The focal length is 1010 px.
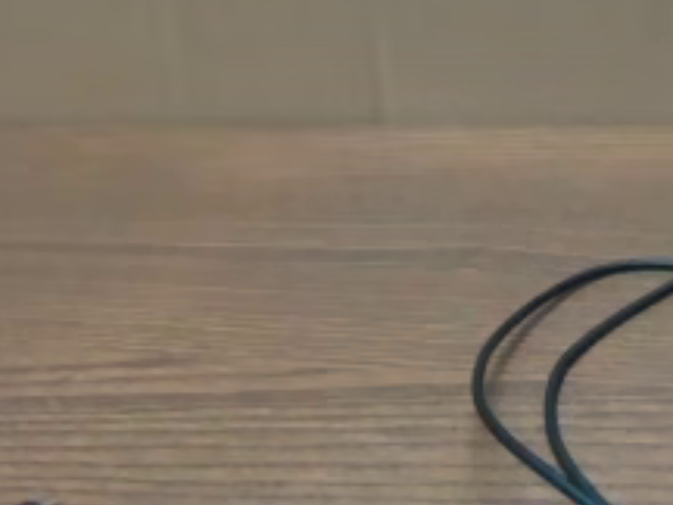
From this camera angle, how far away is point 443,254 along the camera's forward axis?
504 millimetres

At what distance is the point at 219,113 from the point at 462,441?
365mm

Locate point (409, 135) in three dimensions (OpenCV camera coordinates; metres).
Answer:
(0.047, -0.074, 0.632)

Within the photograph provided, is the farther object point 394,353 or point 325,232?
point 325,232

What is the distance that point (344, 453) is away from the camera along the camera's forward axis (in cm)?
38.6

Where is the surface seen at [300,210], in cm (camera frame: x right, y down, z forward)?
(-1.9, -2.4, 56.4)

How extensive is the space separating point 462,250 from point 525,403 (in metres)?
0.121

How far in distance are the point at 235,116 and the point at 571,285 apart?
30.1 centimetres

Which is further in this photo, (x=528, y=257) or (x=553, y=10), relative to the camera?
(x=553, y=10)

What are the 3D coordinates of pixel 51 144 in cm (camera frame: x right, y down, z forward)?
(-18.9, -7.3, 68.9)

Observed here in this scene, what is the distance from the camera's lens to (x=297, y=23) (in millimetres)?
639

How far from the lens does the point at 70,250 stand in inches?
21.72

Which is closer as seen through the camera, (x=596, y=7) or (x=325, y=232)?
(x=325, y=232)

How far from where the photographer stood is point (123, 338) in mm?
473

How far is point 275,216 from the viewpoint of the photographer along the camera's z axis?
56.0cm

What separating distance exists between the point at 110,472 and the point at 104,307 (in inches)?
4.77

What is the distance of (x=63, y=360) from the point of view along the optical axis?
464mm

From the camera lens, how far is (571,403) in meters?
0.393

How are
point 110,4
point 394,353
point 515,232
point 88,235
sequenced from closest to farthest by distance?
point 394,353
point 515,232
point 88,235
point 110,4

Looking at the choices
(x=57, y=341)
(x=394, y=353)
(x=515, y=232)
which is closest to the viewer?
(x=394, y=353)

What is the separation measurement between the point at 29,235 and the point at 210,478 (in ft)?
0.807

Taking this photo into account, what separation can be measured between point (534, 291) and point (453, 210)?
93 mm

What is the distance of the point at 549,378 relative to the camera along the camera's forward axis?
0.406 meters
